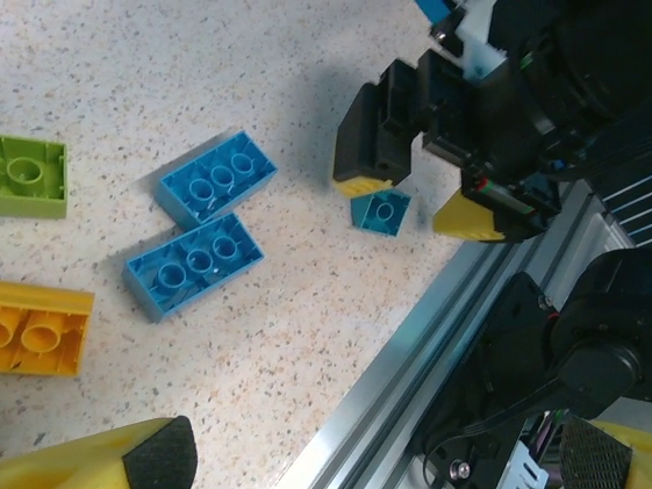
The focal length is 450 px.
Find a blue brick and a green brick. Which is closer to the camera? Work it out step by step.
Blue brick: pixel (174, 273), depth ≈ 22.8 cm
Green brick: pixel (31, 165), depth ≈ 20.6 cm
Comparison: 20.6 < 22.8
Closer to the camera: green brick
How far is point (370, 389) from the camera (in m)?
0.289
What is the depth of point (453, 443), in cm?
29.8
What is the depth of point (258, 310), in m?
0.265
